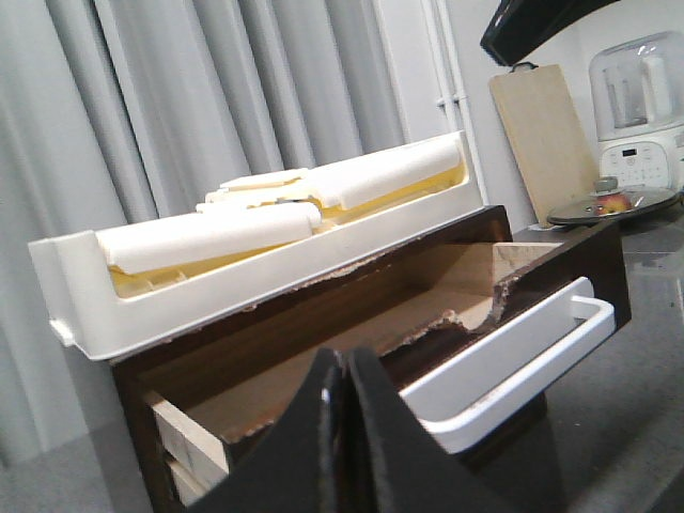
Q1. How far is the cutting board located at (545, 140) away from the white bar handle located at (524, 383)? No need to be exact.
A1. 1.20 m

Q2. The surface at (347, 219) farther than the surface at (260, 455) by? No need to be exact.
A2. Approximately 0.32 m.

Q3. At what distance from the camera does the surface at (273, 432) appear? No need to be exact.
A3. Depth: 0.08 m.

